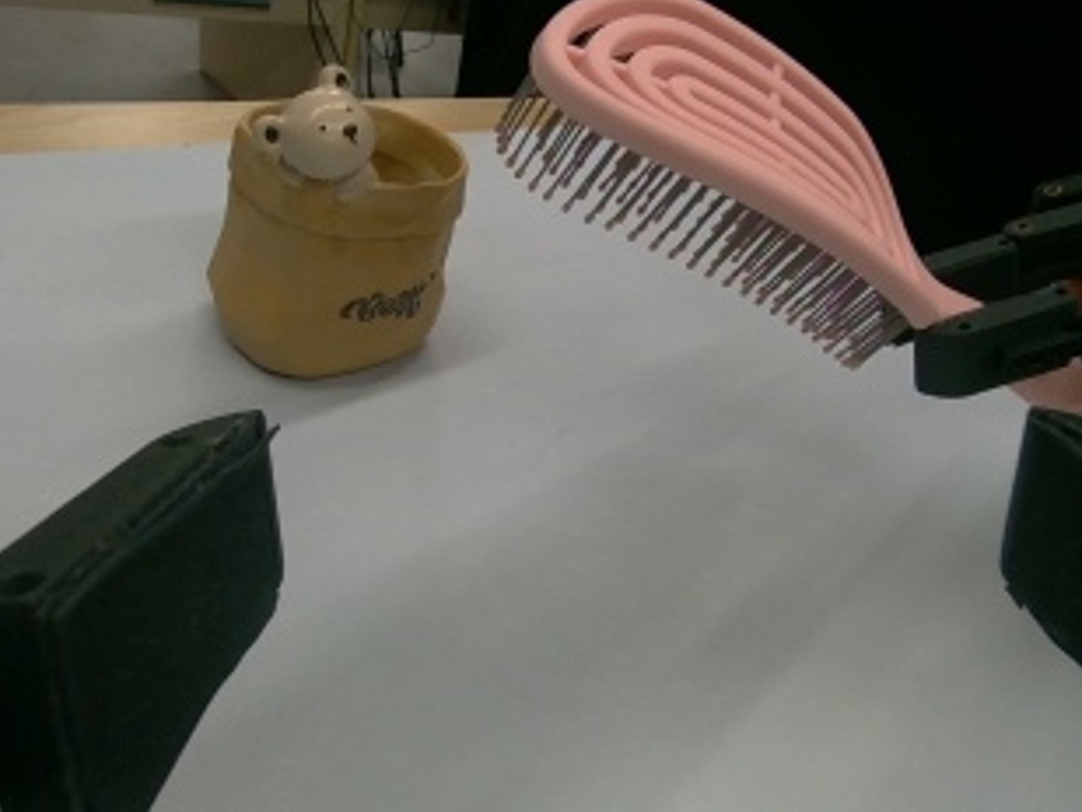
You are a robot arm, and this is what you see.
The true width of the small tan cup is 7.2 cm.
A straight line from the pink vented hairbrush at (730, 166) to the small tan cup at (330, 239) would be 13.5 cm long.
